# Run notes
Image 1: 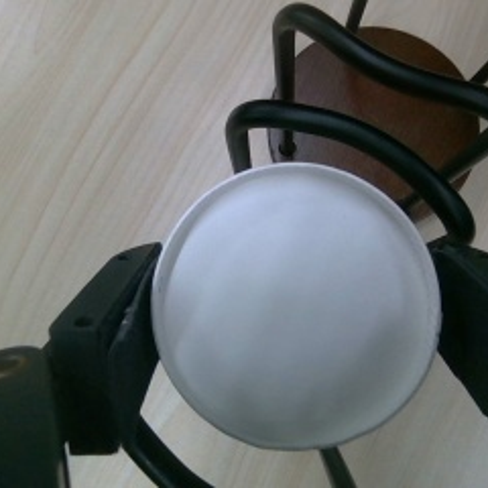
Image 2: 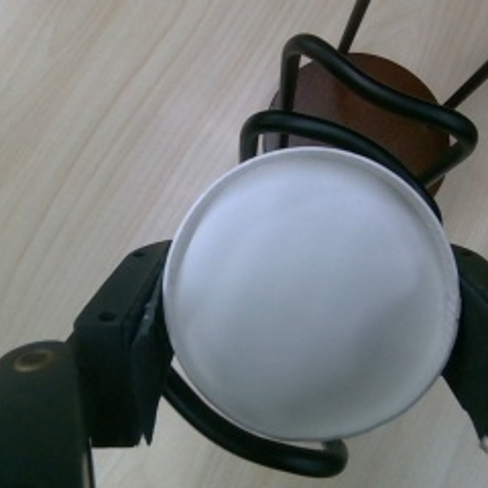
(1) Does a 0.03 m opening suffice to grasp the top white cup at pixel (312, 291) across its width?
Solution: No
